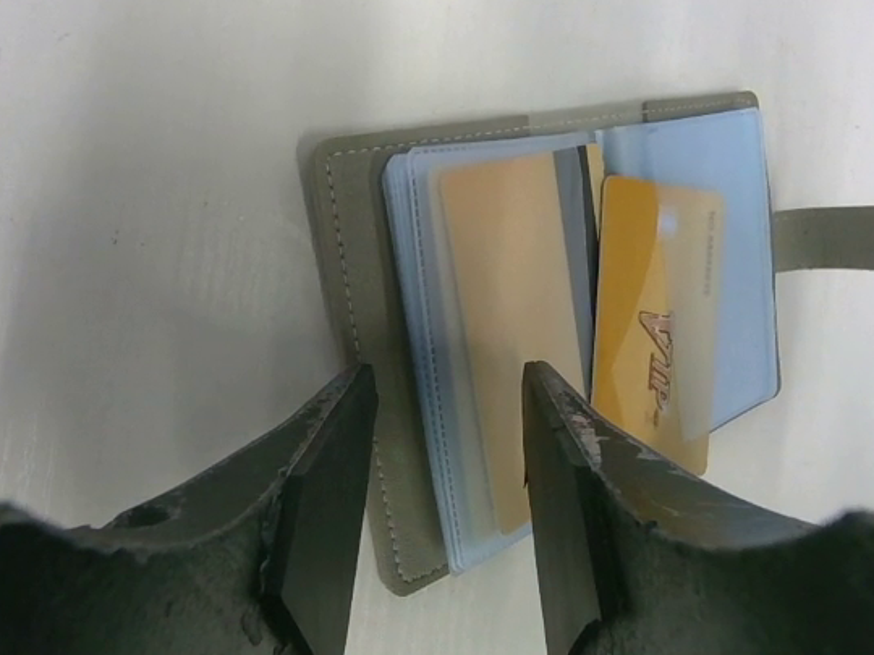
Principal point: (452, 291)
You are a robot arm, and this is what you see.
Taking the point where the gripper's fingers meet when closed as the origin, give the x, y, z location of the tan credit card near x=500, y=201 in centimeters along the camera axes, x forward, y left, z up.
(0.9, -1.3, 3.9)
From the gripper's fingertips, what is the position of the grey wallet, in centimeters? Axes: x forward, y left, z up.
(6.8, -13.1, 3.6)
